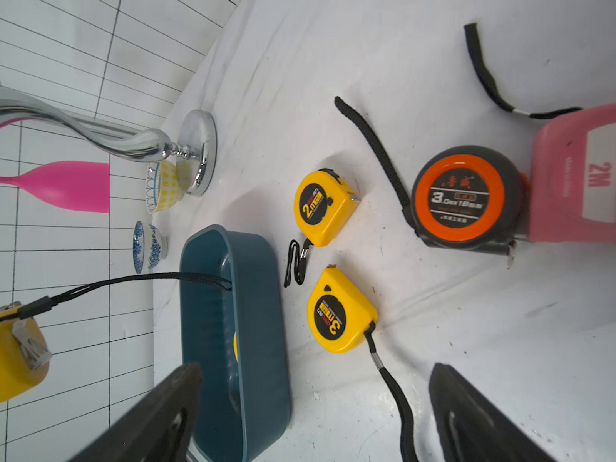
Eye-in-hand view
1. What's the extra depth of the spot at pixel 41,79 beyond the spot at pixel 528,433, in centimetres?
44.5
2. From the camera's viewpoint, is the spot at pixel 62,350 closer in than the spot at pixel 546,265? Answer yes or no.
No.
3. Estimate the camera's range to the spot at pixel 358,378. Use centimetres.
22.7
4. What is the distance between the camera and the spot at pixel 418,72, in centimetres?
19.4
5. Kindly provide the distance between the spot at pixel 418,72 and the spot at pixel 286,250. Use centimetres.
20.5
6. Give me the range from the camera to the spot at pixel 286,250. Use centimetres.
30.5
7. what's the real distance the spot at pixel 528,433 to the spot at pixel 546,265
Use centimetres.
8.9
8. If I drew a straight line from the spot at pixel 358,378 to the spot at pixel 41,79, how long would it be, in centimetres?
84.8
